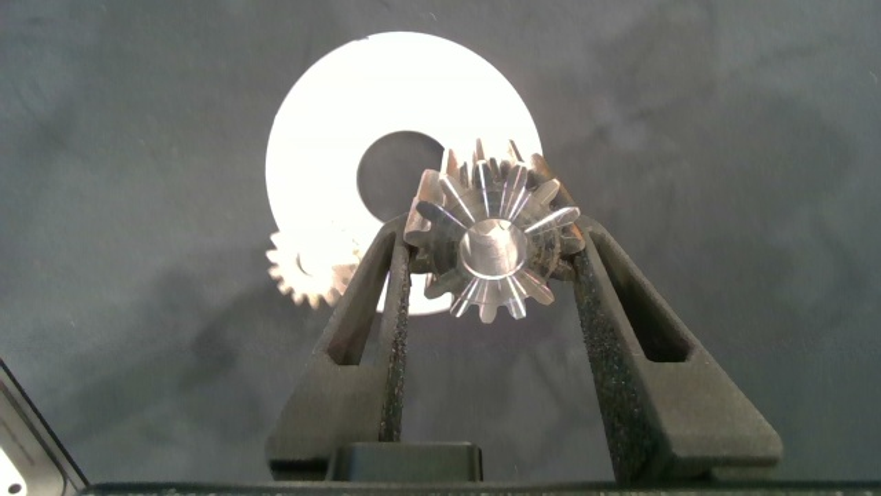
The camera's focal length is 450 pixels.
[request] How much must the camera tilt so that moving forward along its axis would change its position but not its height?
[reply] ~80 deg
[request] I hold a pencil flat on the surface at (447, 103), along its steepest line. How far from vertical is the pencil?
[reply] ~86 deg
